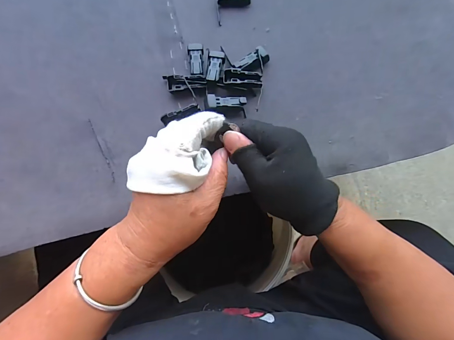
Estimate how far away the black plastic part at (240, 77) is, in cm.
33.6
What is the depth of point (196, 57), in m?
0.340
